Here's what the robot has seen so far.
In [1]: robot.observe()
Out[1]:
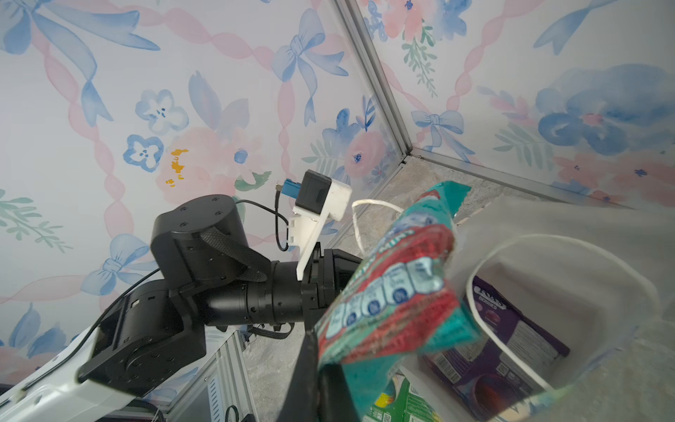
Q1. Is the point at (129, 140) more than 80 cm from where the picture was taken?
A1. No.

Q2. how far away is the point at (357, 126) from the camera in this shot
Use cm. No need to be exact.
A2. 64

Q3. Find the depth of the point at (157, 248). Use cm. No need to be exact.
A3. 18

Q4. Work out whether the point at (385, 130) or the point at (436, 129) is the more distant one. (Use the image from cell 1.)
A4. point at (385, 130)

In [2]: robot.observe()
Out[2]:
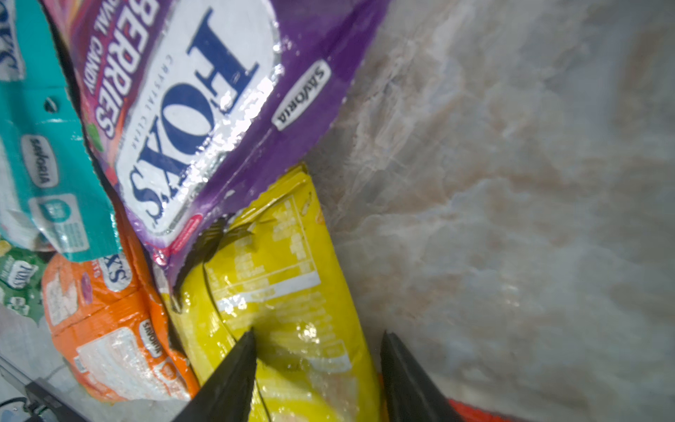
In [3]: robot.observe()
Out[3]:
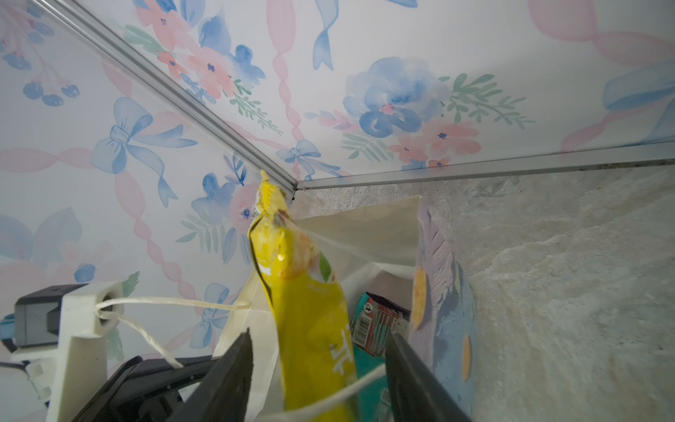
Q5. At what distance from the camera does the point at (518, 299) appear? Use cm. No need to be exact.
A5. 29

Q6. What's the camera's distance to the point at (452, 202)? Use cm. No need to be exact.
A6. 39

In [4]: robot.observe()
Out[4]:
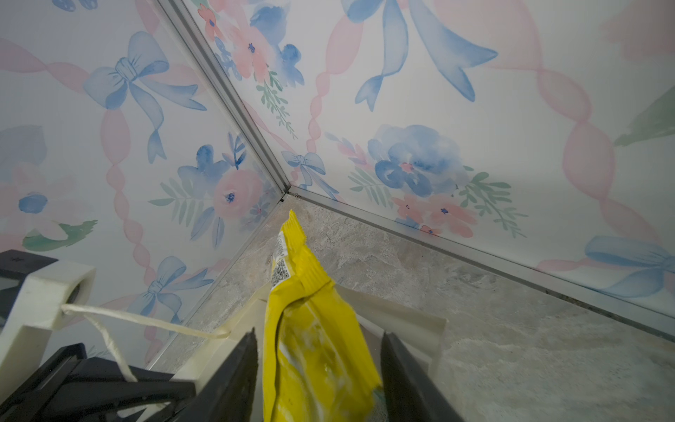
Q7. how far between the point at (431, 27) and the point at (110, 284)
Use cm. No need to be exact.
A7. 65

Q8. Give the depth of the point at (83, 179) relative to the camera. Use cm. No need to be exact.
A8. 40

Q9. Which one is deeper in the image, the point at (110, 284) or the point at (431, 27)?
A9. point at (110, 284)

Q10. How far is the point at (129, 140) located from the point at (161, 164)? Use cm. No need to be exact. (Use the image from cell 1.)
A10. 6

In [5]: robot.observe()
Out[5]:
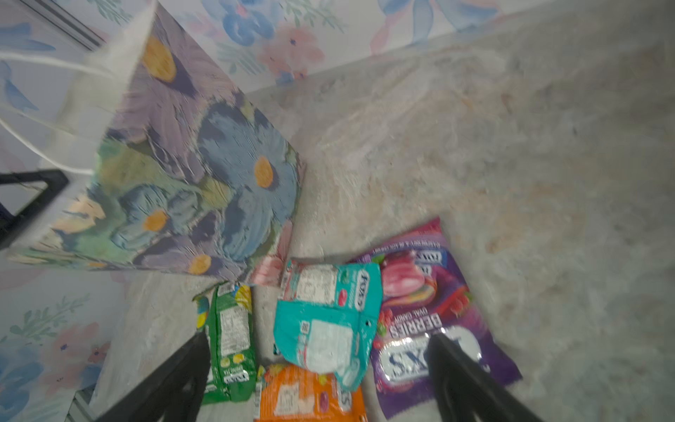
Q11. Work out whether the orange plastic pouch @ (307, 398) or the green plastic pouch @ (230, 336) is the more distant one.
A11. green plastic pouch

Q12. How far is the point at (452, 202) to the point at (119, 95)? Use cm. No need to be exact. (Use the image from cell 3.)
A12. 64

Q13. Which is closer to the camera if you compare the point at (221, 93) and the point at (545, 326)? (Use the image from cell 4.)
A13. point at (545, 326)

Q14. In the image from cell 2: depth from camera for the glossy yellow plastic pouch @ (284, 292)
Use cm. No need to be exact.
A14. 8

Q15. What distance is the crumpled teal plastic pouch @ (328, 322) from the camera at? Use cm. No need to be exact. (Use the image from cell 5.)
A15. 28

